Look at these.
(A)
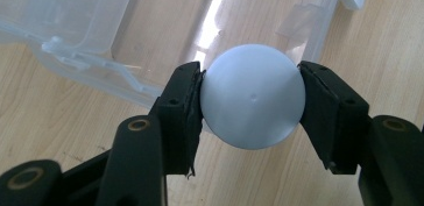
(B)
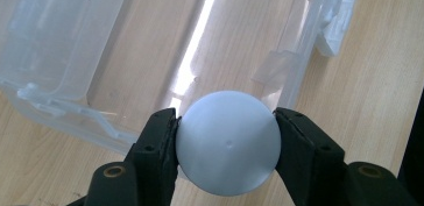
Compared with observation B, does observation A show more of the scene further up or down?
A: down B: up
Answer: A
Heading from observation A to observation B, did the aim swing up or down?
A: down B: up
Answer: B
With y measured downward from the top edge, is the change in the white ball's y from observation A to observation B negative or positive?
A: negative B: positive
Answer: B
